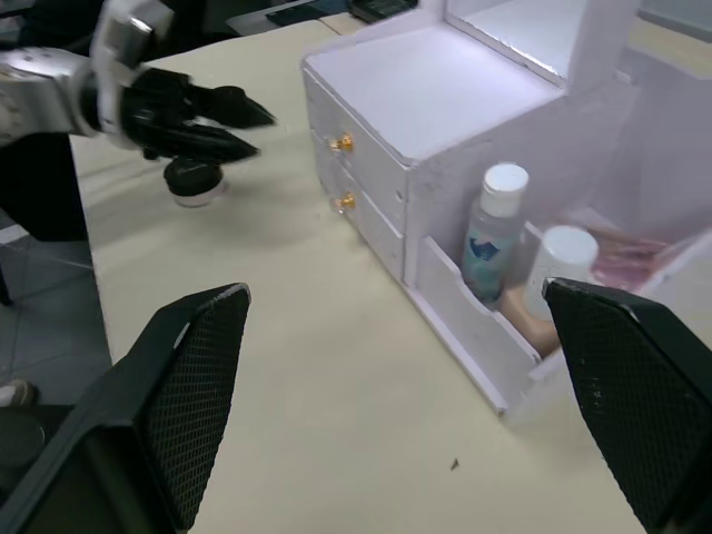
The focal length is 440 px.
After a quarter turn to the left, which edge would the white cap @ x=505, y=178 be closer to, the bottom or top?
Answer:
Top.
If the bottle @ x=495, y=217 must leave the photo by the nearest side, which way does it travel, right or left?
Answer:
Right.
